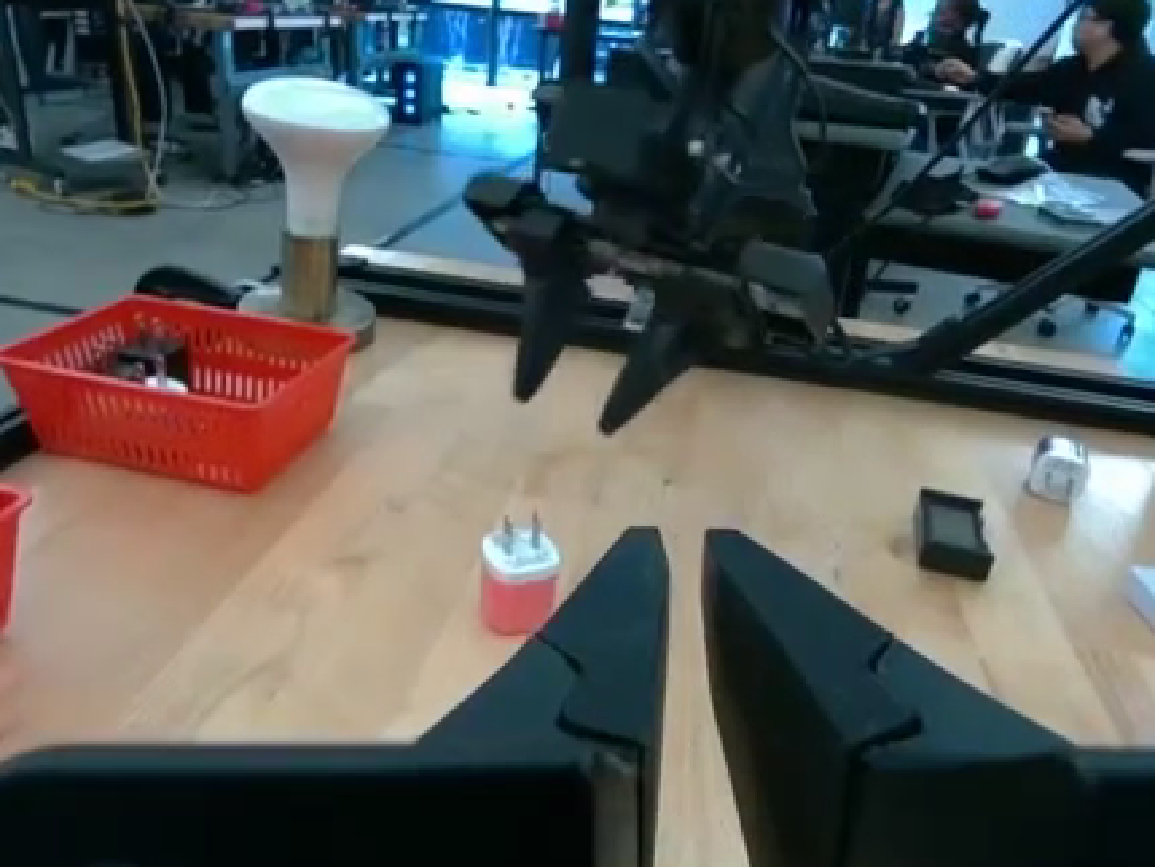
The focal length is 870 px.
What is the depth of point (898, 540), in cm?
47.1
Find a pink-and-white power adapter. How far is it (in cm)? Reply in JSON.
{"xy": [522, 556], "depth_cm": 36.1}
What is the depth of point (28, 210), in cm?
359.7
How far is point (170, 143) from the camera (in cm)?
407.8
